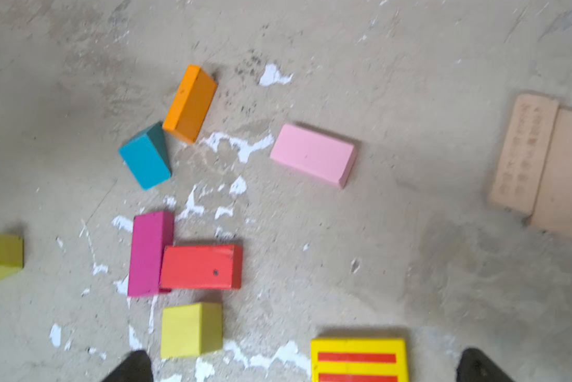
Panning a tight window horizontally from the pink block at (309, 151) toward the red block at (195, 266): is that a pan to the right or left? left
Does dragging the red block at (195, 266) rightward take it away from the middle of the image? no
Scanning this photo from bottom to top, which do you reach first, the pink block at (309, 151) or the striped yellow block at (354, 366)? the striped yellow block
